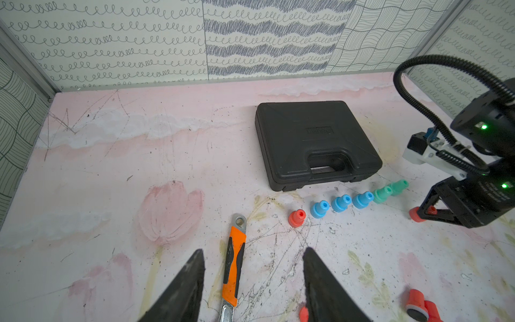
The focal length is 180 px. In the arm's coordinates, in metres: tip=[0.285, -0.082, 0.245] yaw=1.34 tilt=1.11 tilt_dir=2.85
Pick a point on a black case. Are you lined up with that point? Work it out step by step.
Black case: pixel (310, 134)
Going straight down, the gripper lands at: (237, 285)
Offset right in the picture ≈ 0.135 m
Offset up in the picture ≈ 0.242 m
Picture right, in the arm's axes = (cos(yaw), sin(yaw)) = (cos(1.34), sin(1.34)) = (0.229, 0.973)
Picture up, in the arm's axes = (-sin(yaw), cos(yaw)) = (-0.973, 0.229)
Move = offset right × picture right + offset up × picture up = 0.135 × (0.229, 0.973) + 0.242 × (-0.973, 0.229) = (-0.205, 0.187) m
Target = tip + move = (0.285, -0.082) + (-0.205, 0.187) = (0.080, 0.105) m
Distance to move = √((-0.205)² + 0.187²) = 0.277 m
Lined up (within 0.02 m)? 0.277 ≥ 0.02, so no
